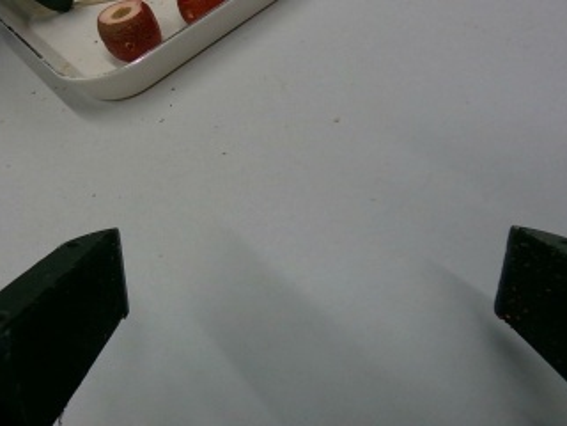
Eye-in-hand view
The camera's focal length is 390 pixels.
**Question:** Could you estimate how far the spot at pixel column 89, row 20 is from the camera?
**Answer:** approx. 22.9 cm

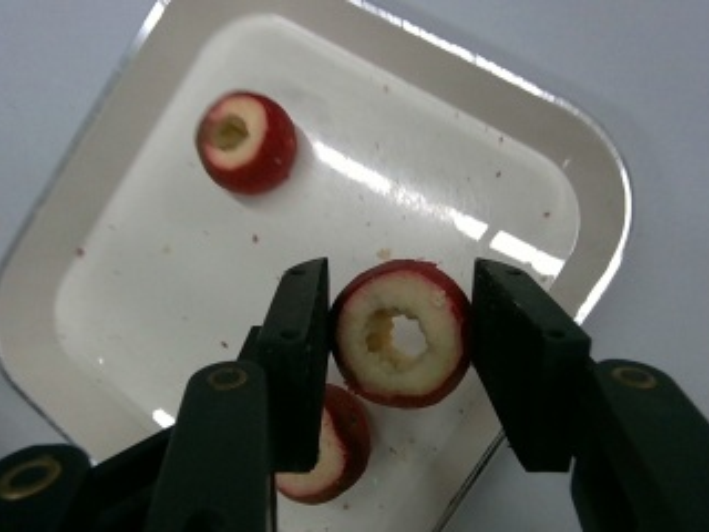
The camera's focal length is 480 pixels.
**Question:** Could you estimate how far the spot at pixel column 193, row 80 is from the camera?
**Answer:** approx. 16.2 cm

